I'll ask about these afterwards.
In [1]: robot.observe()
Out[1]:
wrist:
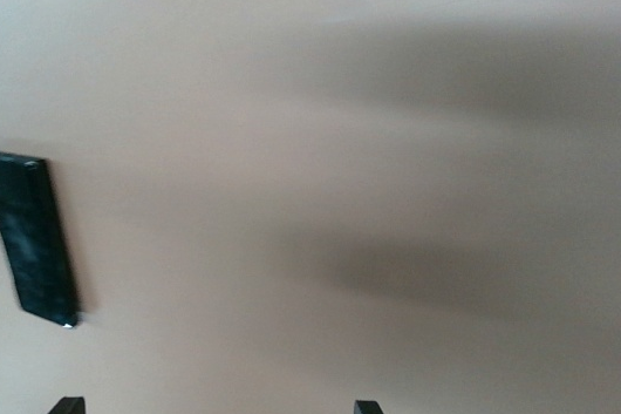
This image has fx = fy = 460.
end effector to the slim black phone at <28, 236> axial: 23cm.
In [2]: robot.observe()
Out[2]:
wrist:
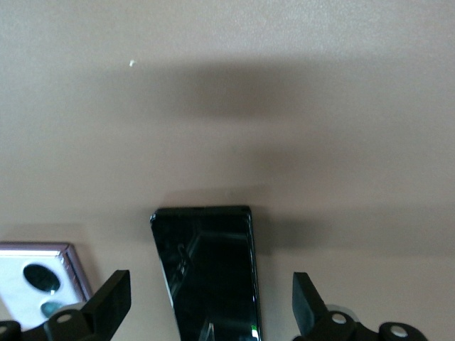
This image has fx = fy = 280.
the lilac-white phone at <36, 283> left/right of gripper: Left.
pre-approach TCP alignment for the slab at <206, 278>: 1cm left; 2cm down.
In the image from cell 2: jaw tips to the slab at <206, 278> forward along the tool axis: 4cm.
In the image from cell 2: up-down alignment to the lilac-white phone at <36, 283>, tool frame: 4cm down.
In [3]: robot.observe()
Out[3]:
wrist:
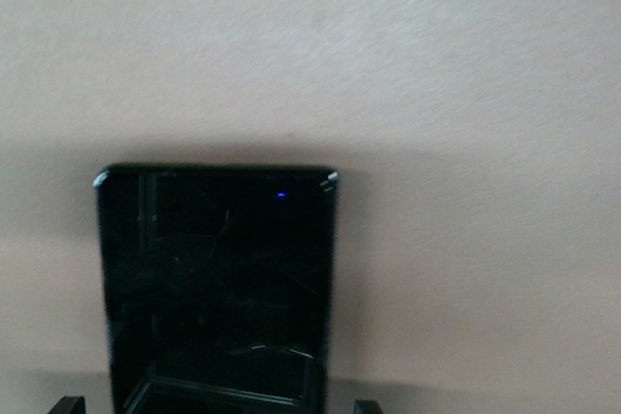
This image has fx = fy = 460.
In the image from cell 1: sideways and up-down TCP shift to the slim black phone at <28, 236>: 18cm left; 4cm up.
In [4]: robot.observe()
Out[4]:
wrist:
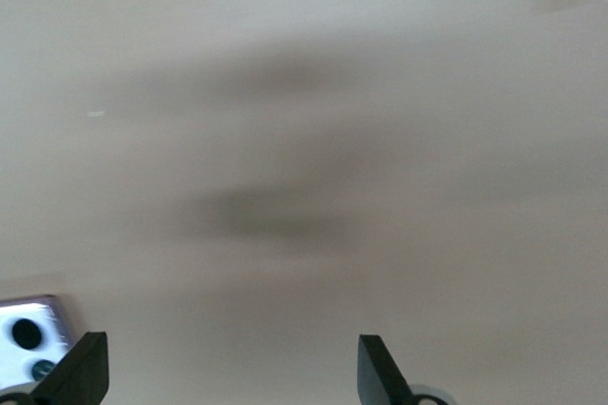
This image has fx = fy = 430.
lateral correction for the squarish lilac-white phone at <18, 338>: Left.
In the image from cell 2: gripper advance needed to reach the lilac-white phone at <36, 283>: 6cm.
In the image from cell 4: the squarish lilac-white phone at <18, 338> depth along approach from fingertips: 16cm.
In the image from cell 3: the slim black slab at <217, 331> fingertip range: 4cm.
